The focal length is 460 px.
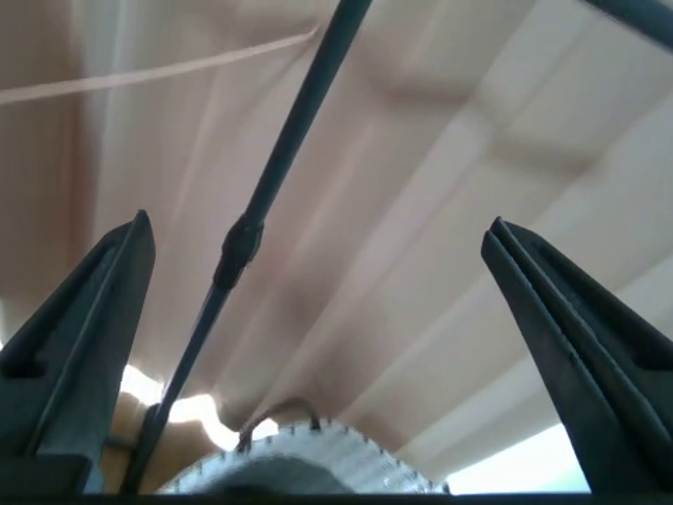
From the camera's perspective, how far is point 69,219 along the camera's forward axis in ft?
2.353

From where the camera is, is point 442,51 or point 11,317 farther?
point 11,317

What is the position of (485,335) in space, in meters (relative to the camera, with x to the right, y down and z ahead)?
(0.244, 0.138, 0.774)

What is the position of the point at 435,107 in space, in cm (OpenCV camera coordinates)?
(12.0, -17.8, 57.2)

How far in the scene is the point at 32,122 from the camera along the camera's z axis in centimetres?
60.0

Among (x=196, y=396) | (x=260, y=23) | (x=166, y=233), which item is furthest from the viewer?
(x=196, y=396)

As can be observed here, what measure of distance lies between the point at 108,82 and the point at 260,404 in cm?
74.0

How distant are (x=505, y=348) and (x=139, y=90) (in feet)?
2.250

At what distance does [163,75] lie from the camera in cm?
54.6

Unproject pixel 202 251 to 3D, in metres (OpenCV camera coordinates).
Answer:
(-0.234, -0.001, 0.775)

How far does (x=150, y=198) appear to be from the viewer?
689 millimetres

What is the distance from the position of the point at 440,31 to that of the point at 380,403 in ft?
2.288

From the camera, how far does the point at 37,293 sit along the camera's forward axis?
85.8 cm

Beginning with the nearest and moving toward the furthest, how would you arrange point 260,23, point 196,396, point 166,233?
point 260,23 < point 166,233 < point 196,396

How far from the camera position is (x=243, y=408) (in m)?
1.046

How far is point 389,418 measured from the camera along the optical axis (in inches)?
38.33

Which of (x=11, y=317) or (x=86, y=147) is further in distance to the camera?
(x=11, y=317)

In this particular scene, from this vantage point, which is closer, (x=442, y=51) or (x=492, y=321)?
(x=442, y=51)

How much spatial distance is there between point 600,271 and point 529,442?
44.2 cm

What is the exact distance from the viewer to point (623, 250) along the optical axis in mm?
631

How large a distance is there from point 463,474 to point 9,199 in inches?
42.37

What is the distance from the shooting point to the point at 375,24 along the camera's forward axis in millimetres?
513

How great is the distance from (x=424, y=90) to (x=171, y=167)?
1.196 feet
